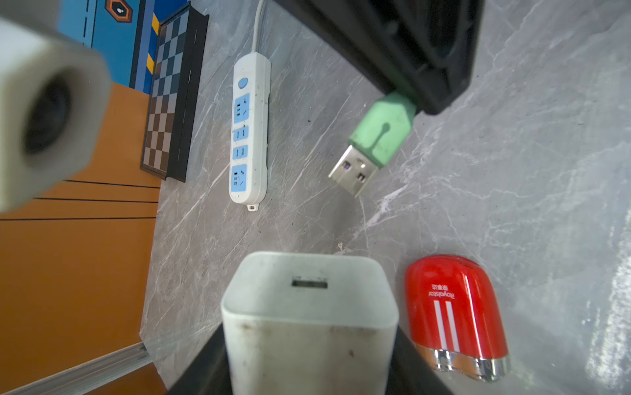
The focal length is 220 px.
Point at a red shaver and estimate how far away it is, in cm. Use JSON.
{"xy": [451, 308], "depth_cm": 14.3}
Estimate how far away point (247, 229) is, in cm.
32.3
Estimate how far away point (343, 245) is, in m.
0.228
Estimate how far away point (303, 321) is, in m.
0.062
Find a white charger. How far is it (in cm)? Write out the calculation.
Position in the image: (309, 297)
Edges: (223, 323), (397, 323)
Size in the image = 397 - 223 = 174 px
True size: about 5.0 cm
Distance = focal length * true size / size in the image = 220 * 5.0 / 174 = 6.3 cm
